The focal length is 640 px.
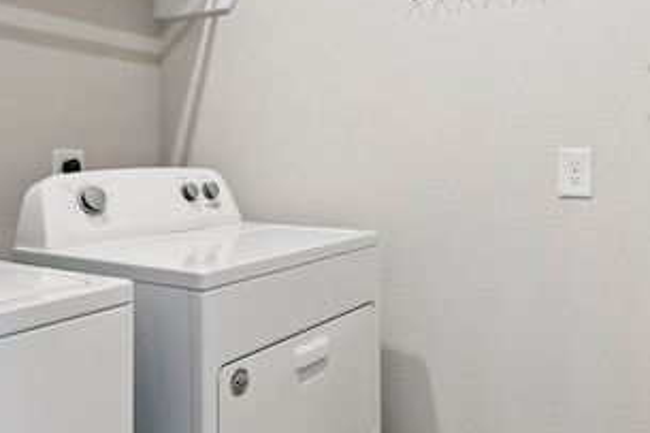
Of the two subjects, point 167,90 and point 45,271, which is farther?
point 167,90

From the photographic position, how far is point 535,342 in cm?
165

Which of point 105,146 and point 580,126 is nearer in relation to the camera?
point 580,126

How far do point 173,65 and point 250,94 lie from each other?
0.36 m

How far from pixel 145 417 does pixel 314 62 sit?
1111 millimetres

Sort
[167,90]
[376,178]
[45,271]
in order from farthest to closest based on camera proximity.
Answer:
1. [167,90]
2. [376,178]
3. [45,271]

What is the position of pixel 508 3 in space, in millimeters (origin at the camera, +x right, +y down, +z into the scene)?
(468, -549, 1602)

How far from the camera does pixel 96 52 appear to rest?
1.99 meters

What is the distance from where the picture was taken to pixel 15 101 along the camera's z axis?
1760mm

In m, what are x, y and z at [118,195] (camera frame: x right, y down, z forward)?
(-0.51, -0.06, 1.59)

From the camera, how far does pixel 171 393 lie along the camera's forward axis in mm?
1189

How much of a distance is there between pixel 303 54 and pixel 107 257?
915 mm

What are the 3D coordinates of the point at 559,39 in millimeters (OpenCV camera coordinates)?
(575, -438, 1548)

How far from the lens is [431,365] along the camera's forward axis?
180cm

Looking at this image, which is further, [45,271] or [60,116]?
[60,116]

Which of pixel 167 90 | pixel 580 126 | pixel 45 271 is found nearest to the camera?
pixel 45 271

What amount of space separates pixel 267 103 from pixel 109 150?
53 centimetres

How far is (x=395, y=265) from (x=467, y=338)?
10.7 inches

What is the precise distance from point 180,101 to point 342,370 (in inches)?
44.5

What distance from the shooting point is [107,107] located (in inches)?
80.3

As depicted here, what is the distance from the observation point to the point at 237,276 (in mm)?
1208

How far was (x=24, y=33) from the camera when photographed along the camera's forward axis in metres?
1.77

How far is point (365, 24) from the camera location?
1808 millimetres
